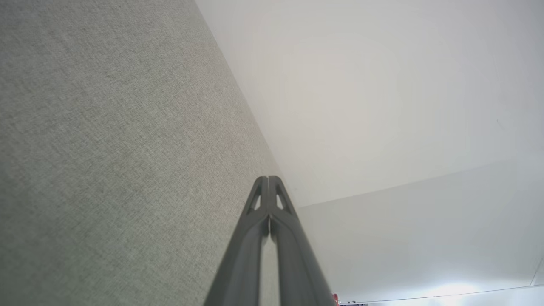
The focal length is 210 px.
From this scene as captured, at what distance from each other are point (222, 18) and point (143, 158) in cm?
53.2

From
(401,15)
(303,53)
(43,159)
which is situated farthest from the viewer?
(303,53)

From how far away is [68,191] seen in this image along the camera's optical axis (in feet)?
0.395

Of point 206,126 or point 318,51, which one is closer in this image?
point 206,126

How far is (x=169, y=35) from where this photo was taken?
0.819ft

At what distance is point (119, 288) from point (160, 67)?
0.204 meters

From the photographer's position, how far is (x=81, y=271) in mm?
117

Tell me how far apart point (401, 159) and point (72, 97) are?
0.799m

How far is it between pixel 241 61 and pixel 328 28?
25.1cm

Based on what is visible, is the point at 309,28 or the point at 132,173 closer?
the point at 132,173

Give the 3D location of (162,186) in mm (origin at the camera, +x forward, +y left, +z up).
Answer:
(180, 96, -22)

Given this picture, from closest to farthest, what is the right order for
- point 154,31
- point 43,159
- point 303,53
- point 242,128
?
point 43,159 < point 154,31 < point 242,128 < point 303,53

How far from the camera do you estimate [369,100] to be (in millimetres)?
609

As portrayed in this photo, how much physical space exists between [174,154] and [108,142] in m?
0.059

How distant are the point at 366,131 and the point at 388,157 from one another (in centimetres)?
12.8

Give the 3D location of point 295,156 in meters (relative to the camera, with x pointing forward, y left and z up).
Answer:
(0.751, -0.083, 0.018)

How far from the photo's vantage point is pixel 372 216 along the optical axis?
0.850m

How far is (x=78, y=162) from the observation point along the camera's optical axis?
129 mm

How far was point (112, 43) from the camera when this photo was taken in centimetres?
17.2

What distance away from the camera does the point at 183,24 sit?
0.951 ft

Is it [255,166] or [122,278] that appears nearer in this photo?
[122,278]

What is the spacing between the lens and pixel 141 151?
0.170m

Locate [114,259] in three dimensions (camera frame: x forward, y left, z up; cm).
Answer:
(13.4, 10.7, -6.7)
